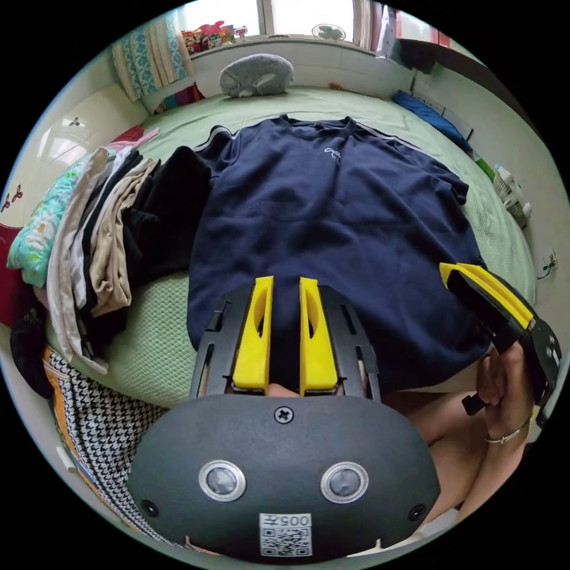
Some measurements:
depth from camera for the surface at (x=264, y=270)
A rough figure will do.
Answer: Approximately 9 in.
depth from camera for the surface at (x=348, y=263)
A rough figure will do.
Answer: Approximately 9 in.
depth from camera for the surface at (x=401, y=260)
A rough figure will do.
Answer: Approximately 9 in.
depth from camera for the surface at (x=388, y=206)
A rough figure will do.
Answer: Approximately 10 in.
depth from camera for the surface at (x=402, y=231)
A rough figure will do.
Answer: Approximately 10 in.
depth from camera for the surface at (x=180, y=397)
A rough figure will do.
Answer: Approximately 8 in.
